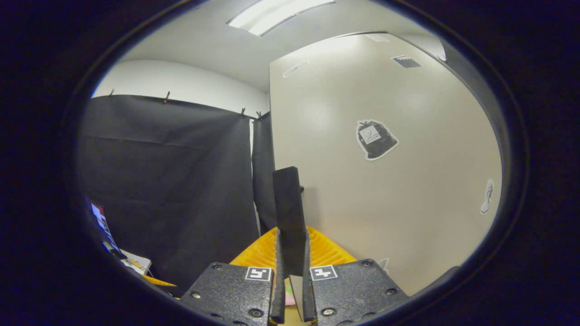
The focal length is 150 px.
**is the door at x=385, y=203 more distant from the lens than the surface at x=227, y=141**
no

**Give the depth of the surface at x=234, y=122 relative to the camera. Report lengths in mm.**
1171 millimetres

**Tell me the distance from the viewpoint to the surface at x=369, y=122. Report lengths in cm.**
13.6 centimetres

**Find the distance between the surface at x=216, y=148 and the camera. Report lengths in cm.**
105.3 centimetres

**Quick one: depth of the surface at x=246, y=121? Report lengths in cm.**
125.8 centimetres

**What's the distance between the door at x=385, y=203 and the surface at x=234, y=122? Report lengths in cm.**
129.9 centimetres

